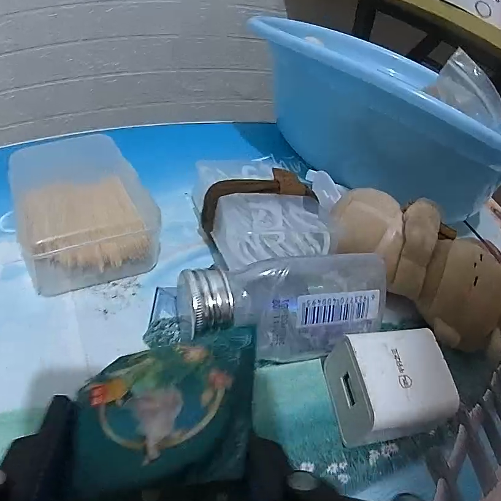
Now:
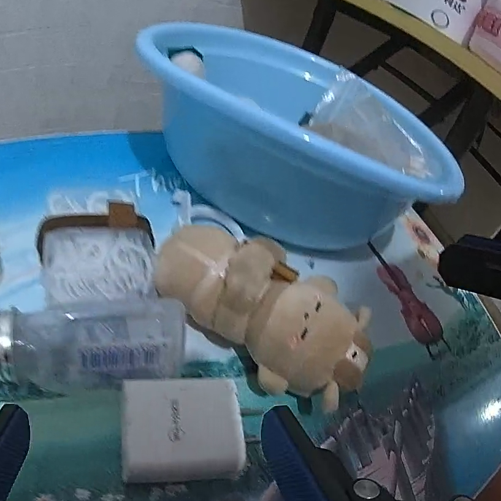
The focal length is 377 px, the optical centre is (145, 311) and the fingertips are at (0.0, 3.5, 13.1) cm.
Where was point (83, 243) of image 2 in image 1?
[255, 209]
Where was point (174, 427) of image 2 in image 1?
[402, 375]
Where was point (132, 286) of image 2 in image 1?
[315, 247]
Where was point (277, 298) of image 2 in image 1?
[448, 251]
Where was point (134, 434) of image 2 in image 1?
[371, 384]
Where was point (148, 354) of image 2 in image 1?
[360, 307]
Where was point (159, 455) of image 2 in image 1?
[396, 403]
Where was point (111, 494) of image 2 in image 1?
[335, 463]
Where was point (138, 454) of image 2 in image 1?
[380, 403]
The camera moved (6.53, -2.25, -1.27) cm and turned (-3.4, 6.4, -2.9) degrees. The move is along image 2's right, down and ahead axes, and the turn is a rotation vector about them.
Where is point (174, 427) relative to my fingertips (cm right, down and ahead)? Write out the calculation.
In image 1: (402, 375)
Lens distortion: too large to triangulate
Estimated depth: about 13.2 cm
Right of the camera: about 1.1 cm
Down from the camera: about 4.2 cm
Offset = (right, down, depth) - fingertips = (1.1, 4.2, 13.2) - (0.0, 3.5, 13.1) = (1.1, 0.7, 0.1) cm
Between the fingers? yes
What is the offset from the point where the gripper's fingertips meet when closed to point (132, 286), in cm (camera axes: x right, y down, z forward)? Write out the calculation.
In image 1: (315, 247)
Lens distortion: too large to triangulate
Estimated depth: about 17.1 cm
Right of the camera = (x - centre x) * depth / focal length = (132 - 145) * 17.1 / 377 = -0.6 cm
Down from the camera = (y - centre y) * depth / focal length = (286 - 311) * 17.1 / 377 = -1.1 cm
Offset = (right, down, depth) - fingertips = (-0.6, -1.1, 17.1) - (0.0, 3.5, 13.1) = (-0.6, -4.6, 4.0) cm
Between the fingers? no
